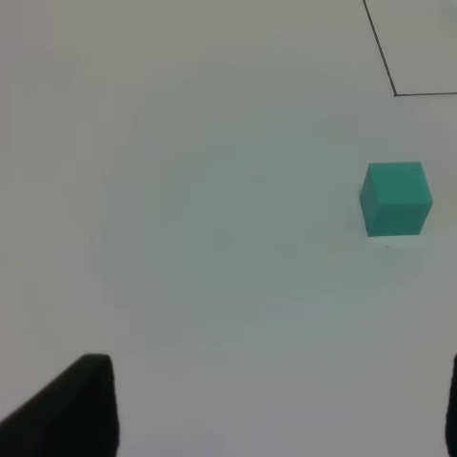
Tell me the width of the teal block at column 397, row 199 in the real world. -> To fit around the teal block at column 397, row 199, the fingers should spread 0.056 metres.
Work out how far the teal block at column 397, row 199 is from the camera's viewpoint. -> The depth at the teal block at column 397, row 199 is 0.409 metres.
